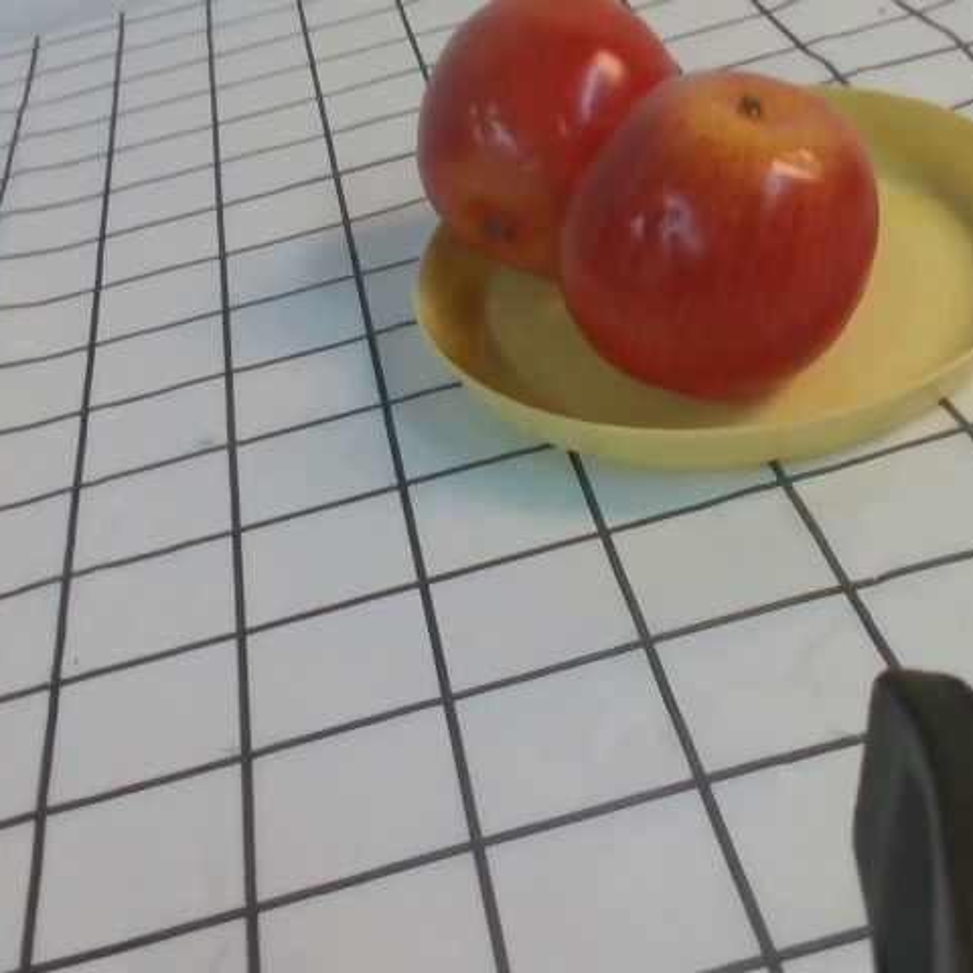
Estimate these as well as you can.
Question: From where the camera stands, is the yellow plate or the apple at x=718, y=244 closer?
Answer: The apple.

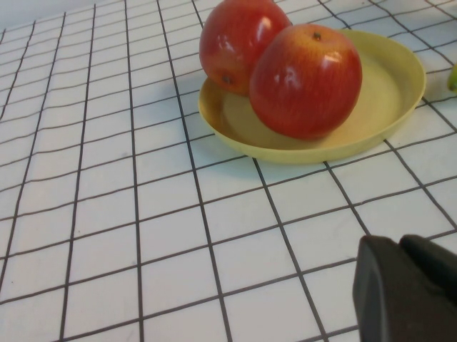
Question: From where the camera stands, is the apple at x=305, y=85 or the yellow plate closer?
Answer: The apple.

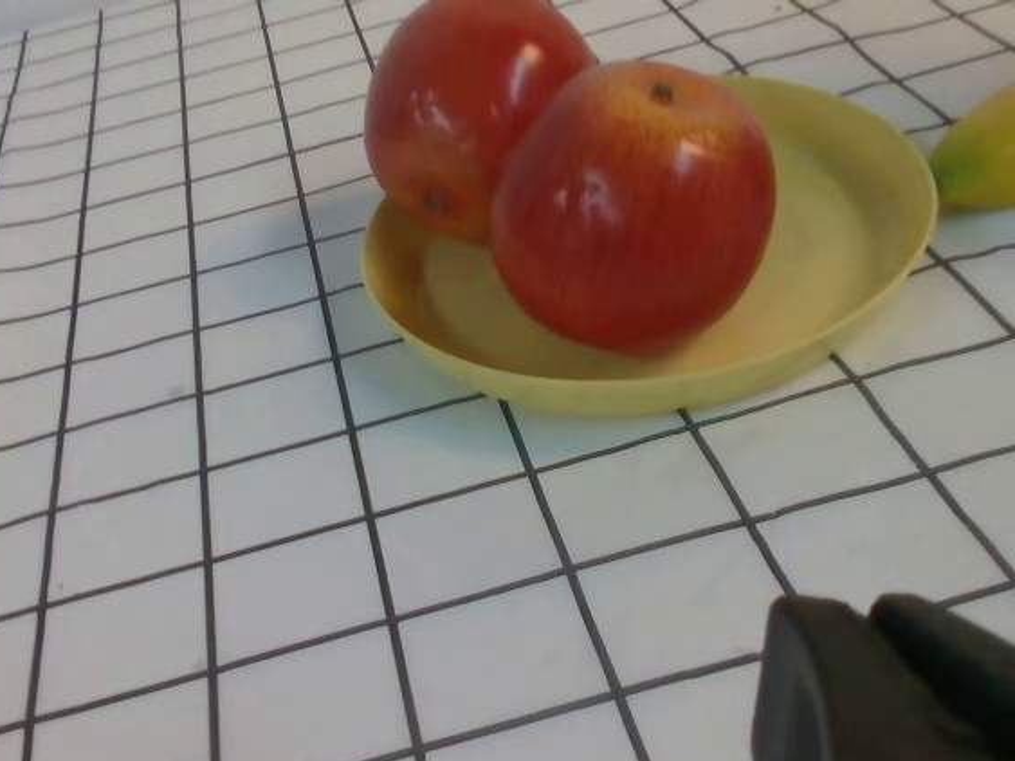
Question: From where the camera stands, is the apple at x=631, y=220 or the banana closer?
Answer: The apple.

